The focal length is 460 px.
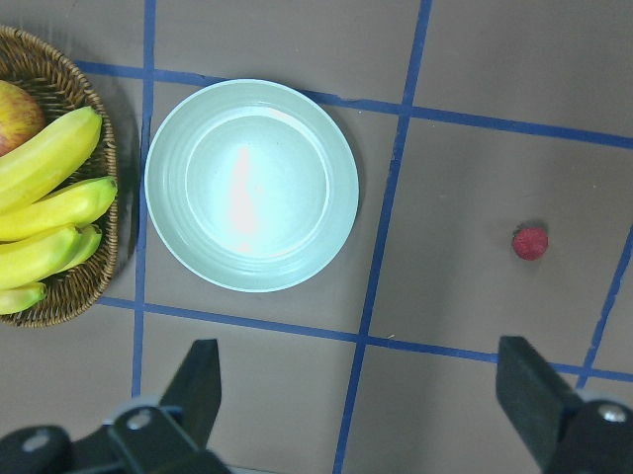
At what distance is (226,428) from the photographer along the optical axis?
1.737ft

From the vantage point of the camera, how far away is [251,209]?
1.469 ft

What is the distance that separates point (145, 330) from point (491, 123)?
40.7 cm

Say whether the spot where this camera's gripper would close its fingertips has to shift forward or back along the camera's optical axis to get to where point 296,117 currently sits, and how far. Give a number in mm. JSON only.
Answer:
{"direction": "forward", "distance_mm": 258}

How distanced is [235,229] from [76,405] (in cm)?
29.2

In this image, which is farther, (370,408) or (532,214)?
(370,408)

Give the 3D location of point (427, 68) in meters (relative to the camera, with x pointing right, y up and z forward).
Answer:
(0.092, 0.149, 0.412)

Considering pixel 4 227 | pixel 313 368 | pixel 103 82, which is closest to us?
pixel 4 227

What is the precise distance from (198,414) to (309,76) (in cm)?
35.5

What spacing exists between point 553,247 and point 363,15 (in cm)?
28.3

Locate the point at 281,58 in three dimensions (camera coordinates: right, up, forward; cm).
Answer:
(-3.8, 15.9, 41.6)

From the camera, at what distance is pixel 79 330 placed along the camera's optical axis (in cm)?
50.1

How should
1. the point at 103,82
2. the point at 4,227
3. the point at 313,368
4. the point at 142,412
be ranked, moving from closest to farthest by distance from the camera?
1. the point at 142,412
2. the point at 4,227
3. the point at 103,82
4. the point at 313,368

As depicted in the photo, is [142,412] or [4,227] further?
[4,227]

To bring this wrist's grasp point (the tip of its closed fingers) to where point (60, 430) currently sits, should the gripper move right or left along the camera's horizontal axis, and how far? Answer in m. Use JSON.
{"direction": "left", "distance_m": 0.068}

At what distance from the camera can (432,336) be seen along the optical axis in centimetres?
48.5

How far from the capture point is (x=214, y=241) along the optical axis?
0.455 metres

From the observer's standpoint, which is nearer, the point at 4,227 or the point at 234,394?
the point at 4,227

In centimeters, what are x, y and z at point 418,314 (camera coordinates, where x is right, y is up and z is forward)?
(9.8, -8.2, 47.9)

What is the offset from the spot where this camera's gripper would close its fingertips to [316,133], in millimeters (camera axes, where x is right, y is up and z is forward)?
(-18, 131, 261)

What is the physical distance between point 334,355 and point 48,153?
328 millimetres

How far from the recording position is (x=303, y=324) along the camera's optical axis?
488 mm

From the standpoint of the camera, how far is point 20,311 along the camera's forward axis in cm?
43.4

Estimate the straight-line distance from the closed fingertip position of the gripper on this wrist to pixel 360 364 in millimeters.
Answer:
355

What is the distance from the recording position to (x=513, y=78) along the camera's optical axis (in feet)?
1.349

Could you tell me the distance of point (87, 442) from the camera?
0.101m

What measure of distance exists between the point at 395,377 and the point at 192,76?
36.8 centimetres
